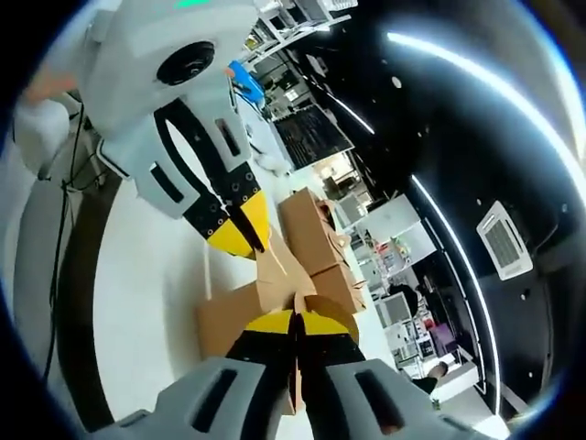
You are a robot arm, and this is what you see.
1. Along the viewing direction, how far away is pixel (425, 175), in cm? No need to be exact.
335
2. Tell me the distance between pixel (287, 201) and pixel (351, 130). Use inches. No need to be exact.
208
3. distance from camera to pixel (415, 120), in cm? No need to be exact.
259
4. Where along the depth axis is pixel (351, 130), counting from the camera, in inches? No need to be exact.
190
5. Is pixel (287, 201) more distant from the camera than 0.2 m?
Yep.
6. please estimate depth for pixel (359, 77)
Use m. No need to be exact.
3.22
